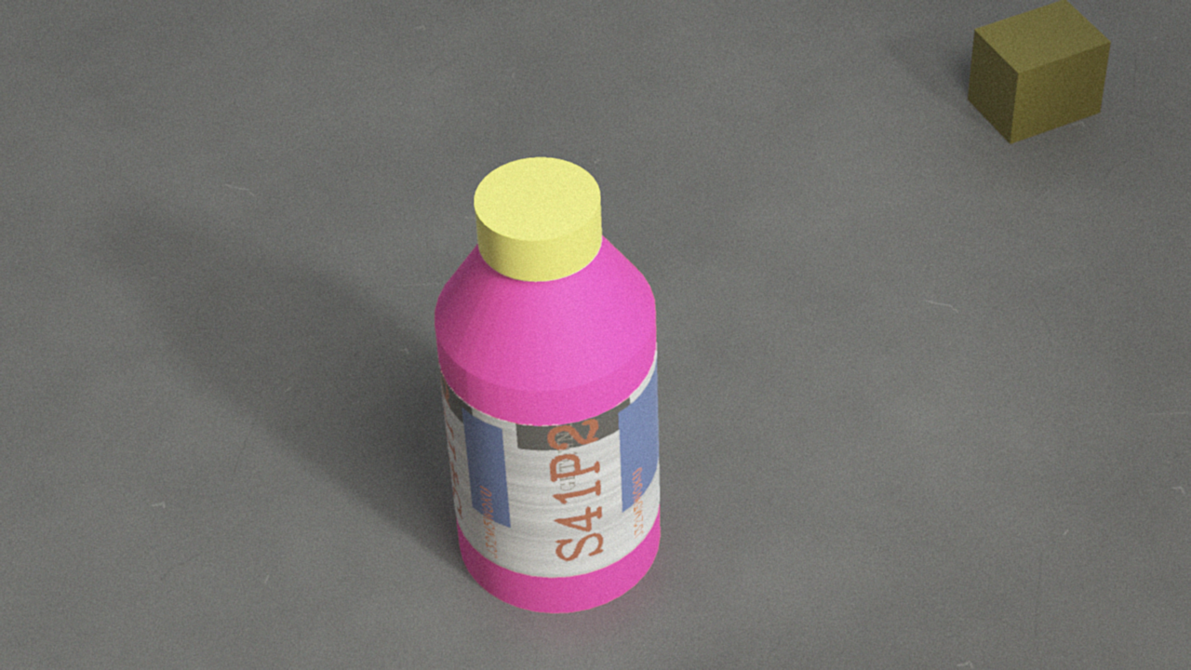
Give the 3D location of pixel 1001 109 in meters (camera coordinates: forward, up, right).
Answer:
(0.748, 0.073, 0.131)

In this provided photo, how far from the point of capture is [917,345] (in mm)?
687

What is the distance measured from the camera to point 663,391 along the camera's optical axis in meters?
0.68

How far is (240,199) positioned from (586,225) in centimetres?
22.7

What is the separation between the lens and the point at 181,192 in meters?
0.75

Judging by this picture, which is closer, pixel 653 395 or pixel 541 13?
pixel 653 395

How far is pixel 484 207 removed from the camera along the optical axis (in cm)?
55.2

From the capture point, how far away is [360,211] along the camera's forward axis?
738 mm

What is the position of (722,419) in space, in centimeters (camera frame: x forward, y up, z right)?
(66.8, -2.4, 3.6)

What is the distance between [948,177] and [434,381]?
0.18 meters

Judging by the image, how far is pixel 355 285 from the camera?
2.341 ft

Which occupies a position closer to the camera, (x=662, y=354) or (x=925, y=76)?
(x=662, y=354)

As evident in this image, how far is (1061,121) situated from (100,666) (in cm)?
35.2

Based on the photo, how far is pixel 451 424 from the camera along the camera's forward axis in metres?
0.59

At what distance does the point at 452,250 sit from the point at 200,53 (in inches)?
5.45

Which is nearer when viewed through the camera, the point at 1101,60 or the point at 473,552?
the point at 473,552

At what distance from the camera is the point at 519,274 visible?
0.55 metres
